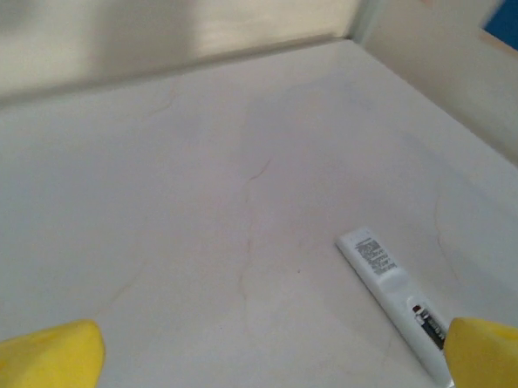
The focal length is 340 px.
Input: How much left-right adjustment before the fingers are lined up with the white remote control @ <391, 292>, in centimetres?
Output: Right by 12.7 centimetres
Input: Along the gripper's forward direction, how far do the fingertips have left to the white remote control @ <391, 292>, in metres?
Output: 0.218 metres
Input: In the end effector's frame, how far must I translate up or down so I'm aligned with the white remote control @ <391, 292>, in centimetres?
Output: Down by 16.3 centimetres
